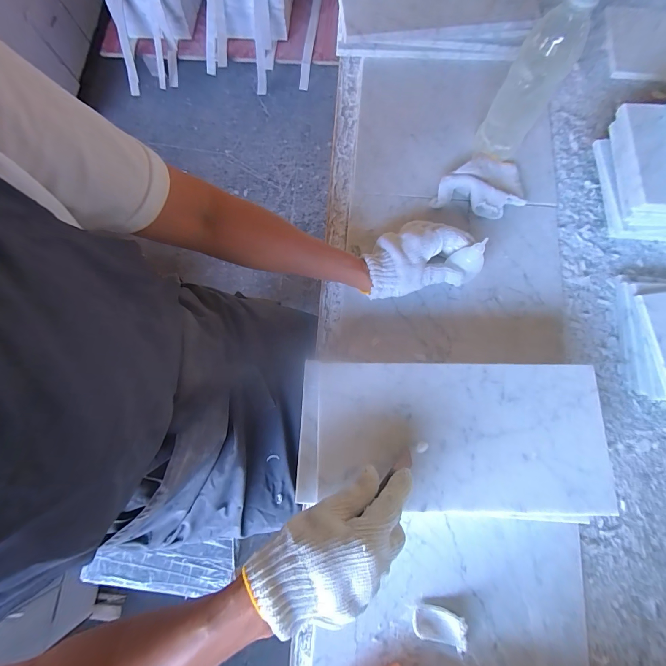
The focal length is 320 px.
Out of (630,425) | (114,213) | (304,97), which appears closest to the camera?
(114,213)

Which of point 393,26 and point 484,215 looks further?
point 393,26

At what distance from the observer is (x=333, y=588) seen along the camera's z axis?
235mm

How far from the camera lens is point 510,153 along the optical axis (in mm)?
475

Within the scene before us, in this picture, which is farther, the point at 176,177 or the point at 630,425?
the point at 630,425

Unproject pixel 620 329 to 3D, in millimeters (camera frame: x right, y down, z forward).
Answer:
(399, -4, 444)

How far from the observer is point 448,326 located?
44.1cm

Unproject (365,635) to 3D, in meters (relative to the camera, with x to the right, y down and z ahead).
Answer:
(0.037, 0.339, 0.358)

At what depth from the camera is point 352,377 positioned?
355 millimetres

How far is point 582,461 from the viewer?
0.33 meters

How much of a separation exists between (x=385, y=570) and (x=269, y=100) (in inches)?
72.96

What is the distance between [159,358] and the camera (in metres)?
0.26

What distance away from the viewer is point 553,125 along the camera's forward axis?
0.53 metres

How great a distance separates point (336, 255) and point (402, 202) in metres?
0.17

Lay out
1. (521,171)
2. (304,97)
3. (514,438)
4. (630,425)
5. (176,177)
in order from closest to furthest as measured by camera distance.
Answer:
(176,177) < (514,438) < (630,425) < (521,171) < (304,97)

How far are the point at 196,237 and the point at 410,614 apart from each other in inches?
18.85

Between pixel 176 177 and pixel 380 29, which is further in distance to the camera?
pixel 380 29

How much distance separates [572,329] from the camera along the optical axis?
443 millimetres

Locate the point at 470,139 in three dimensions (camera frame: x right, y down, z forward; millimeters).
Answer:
(213, -298, 494)

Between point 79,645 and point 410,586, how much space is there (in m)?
0.31

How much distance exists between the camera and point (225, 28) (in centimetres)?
133.9

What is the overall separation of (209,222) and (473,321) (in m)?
0.35

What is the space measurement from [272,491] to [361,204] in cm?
44.7
